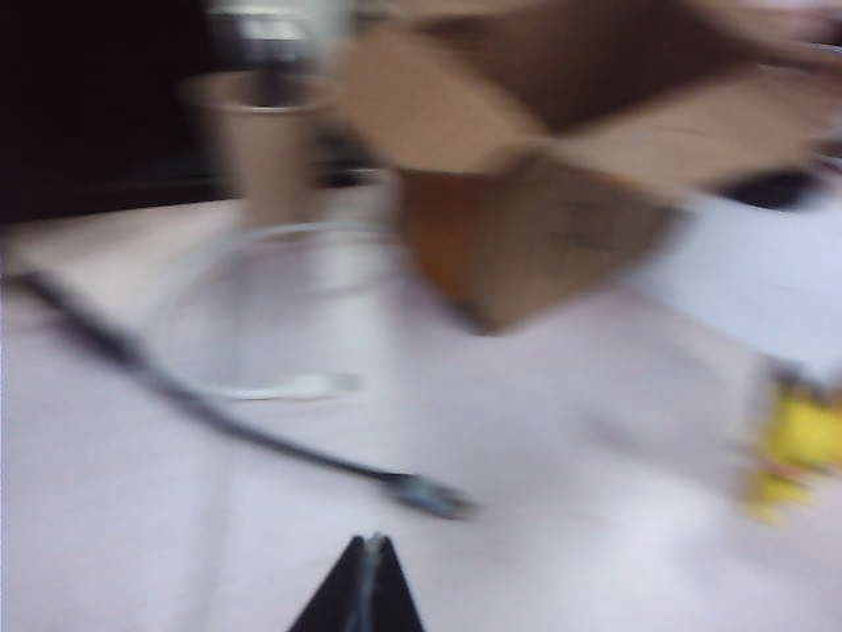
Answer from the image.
1. How far forward must the end effector still travel before its fingertips draw level with the beige paper cup seen at (265, 146)? Round it.
around 29 centimetres
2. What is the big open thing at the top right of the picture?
An open box
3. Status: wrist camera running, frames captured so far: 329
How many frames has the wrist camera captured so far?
329 frames
4. Looking at the image, does the beige paper cup seen at (265, 146) sit to the right of the end effector? Answer yes or no.
no
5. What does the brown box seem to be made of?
It seems to be made of cardboard.
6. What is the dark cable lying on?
The dark cable is lying on a pale, whitish tabletop.
